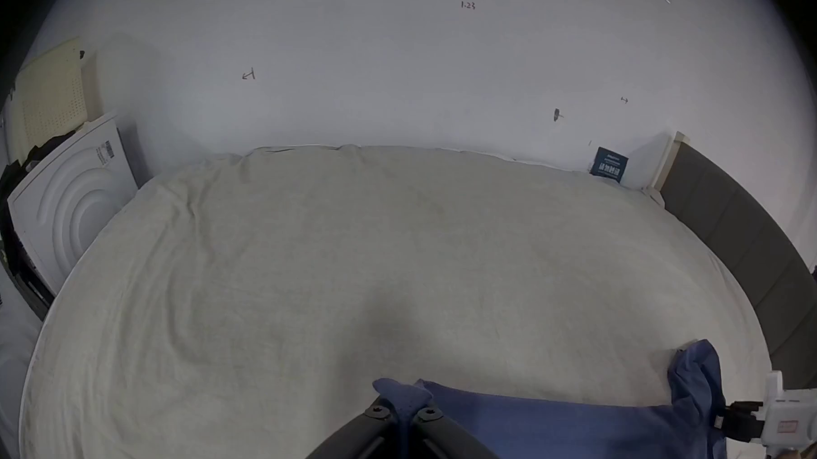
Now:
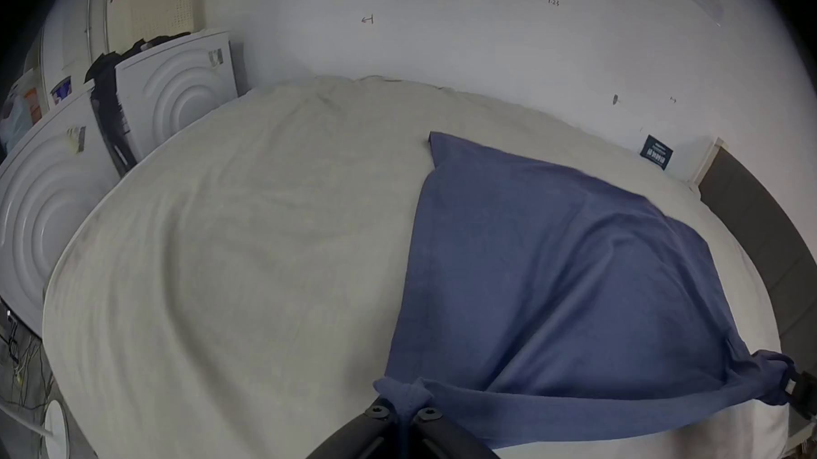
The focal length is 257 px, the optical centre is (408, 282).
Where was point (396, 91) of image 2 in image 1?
[278, 175]
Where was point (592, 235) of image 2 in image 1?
out of view
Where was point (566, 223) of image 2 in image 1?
out of view
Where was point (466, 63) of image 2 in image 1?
[367, 109]
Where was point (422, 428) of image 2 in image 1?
on the gripper
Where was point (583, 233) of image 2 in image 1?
out of view
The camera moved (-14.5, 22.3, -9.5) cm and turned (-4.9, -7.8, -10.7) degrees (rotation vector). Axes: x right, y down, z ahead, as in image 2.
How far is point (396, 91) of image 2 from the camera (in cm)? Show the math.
Same point in image 1: (278, 175)
Lens distortion: too large to triangulate
Depth by eye ≈ 63.0 cm
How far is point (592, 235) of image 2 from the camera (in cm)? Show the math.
Same point in image 1: out of view, so can't triangulate
Depth by eye ≈ 24.7 cm
